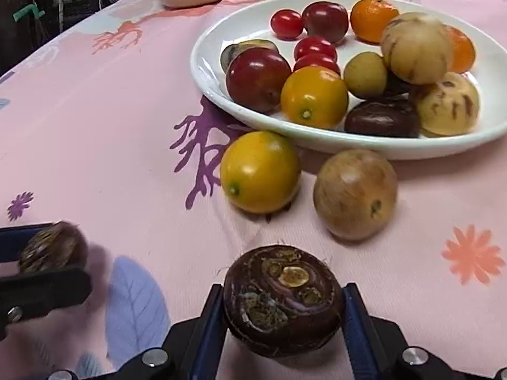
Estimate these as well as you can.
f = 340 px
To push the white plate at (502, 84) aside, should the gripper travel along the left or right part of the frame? right
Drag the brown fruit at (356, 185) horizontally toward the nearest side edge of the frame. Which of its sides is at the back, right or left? left
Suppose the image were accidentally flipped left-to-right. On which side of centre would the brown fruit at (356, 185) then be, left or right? left
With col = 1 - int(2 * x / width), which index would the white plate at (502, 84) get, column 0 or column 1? column 0
